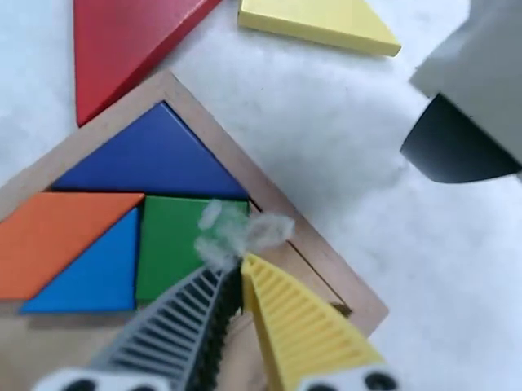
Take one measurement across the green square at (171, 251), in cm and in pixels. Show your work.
Real size ≈ 1.9 cm
Edges: (140, 249), (197, 254)
Apparent size = √((197 − 140)² + (254 − 249)²) = 57 px
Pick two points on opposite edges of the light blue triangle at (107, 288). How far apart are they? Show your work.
Real size ≈ 2.3 cm
Edges: (78, 256), (125, 309)
Apparent size = √((125 − 78)² + (309 − 256)²) = 71 px
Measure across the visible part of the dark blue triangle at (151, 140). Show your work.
Real size ≈ 3.2 cm
Edges: (149, 193), (153, 107)
Apparent size = √((153 − 149)² + (193 − 107)²) = 86 px
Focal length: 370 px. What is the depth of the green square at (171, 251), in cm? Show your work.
Depth = focal length × real size ÷ apparent size = 370 × 1.9 ÷ 57 = 12.3 cm
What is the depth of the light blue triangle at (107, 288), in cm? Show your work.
Depth = focal length × real size ÷ apparent size = 370 × 2.3 ÷ 71 = 12.0 cm
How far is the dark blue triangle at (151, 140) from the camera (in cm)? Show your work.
Depth = focal length × real size ÷ apparent size = 370 × 3.2 ÷ 86 = 13.8 cm
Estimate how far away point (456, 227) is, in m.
0.15
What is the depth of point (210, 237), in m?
0.12
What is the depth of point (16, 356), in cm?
12.1
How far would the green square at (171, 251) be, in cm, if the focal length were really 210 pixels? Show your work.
Depth = focal length × real size ÷ apparent size = 210 × 1.9 ÷ 57 = 7.0 cm
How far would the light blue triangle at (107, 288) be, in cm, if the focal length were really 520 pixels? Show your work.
Depth = focal length × real size ÷ apparent size = 520 × 2.3 ÷ 71 = 16.8 cm
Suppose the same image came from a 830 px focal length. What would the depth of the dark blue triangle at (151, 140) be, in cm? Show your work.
Depth = focal length × real size ÷ apparent size = 830 × 3.2 ÷ 86 = 30.9 cm
